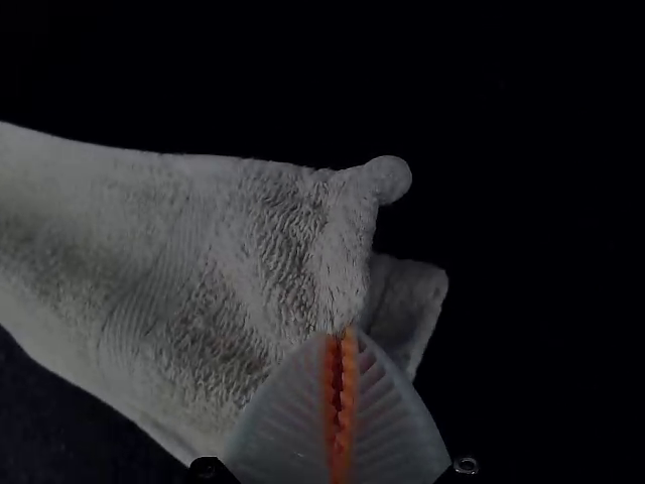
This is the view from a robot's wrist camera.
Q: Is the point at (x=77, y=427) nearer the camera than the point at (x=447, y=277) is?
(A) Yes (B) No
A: (B) No
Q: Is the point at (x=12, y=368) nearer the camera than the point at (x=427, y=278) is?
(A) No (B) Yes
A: (A) No
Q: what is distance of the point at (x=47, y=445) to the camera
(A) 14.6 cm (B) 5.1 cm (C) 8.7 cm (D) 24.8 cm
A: (D) 24.8 cm
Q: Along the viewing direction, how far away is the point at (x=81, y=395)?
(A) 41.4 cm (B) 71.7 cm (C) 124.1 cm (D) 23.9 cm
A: (D) 23.9 cm
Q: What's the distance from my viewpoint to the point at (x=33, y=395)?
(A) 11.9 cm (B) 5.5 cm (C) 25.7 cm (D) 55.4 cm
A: (C) 25.7 cm
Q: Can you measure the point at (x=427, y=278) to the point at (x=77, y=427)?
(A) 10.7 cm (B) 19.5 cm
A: (B) 19.5 cm
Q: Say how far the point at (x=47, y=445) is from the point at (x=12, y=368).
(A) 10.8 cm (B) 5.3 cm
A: (B) 5.3 cm
